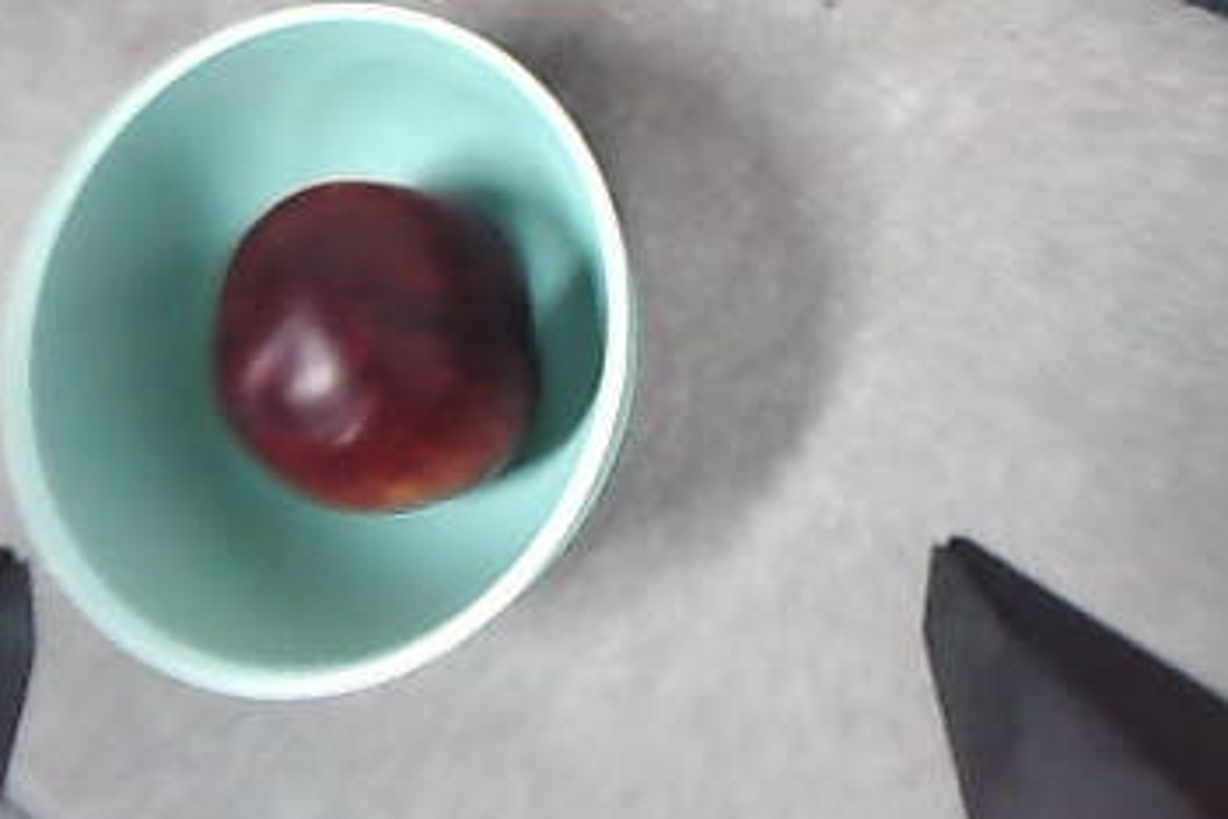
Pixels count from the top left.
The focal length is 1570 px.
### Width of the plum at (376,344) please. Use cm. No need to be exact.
6 centimetres

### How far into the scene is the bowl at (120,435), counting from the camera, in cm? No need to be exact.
30 centimetres

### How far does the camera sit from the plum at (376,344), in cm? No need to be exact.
27 centimetres

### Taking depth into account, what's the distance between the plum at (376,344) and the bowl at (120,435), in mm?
65 millimetres

